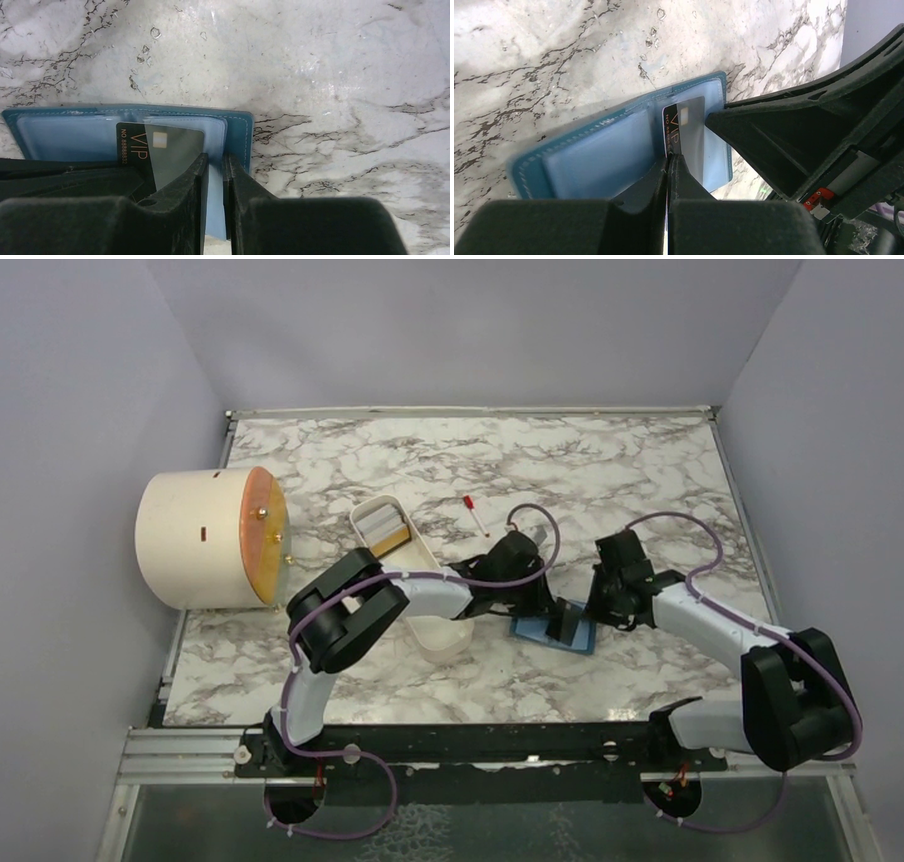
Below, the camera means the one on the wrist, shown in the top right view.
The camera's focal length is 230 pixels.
what's the side-to-side gap from the fingers to the open teal card holder at <597, 154>
Answer in centimeters. No need to be exact. Answer in JSON. Positive means right.

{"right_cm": -4}

how much distance between gripper fingers and the dark card at <690, 133>
Answer in centimeters. No need to be exact. Answer in JSON.

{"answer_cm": 3}

